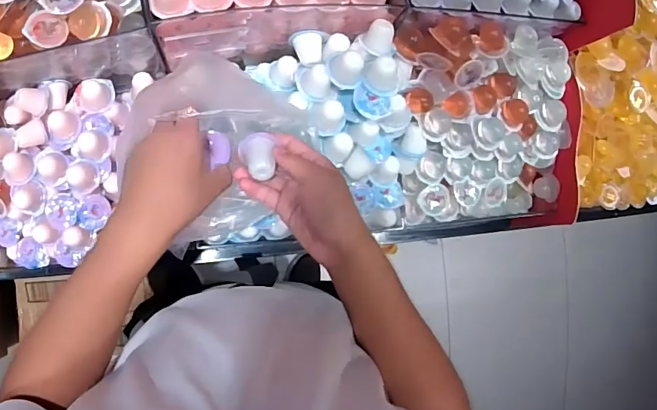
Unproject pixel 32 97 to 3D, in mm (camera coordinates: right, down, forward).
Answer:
(-363, -147, 488)

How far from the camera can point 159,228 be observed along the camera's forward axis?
38.4cm

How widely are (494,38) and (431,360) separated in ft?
1.336

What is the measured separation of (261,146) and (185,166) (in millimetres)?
88

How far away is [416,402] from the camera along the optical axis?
0.427m

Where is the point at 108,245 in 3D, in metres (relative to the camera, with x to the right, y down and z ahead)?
(-0.193, 0.035, 0.374)

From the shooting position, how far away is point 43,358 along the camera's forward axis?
338 mm

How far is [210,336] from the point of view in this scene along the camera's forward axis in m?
0.365

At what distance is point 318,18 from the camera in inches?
21.51

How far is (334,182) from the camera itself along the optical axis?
0.442m

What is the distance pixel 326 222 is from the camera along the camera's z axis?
0.432m

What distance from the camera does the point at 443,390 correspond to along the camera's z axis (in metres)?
0.429

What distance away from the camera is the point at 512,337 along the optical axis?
5.671 ft

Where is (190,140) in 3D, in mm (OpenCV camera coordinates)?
(-125, -61, 411)

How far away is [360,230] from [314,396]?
171mm

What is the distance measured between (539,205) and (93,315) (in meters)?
0.728
